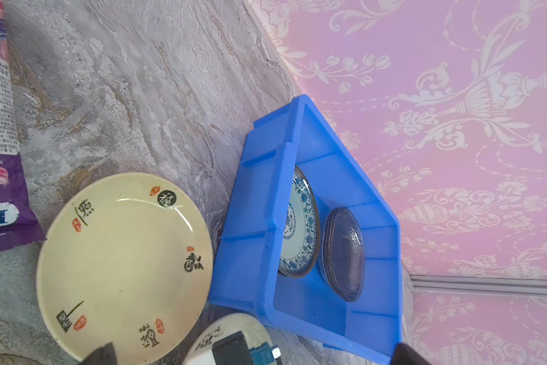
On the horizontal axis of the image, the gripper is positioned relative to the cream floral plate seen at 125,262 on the right.
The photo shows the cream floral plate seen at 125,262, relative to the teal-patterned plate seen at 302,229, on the left.
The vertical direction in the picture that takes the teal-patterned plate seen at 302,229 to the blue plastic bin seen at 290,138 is up.
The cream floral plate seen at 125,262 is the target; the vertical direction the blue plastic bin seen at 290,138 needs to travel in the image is down.
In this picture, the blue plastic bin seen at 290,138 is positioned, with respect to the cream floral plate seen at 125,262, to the right.
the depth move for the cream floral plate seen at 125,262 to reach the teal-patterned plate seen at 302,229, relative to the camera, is farther
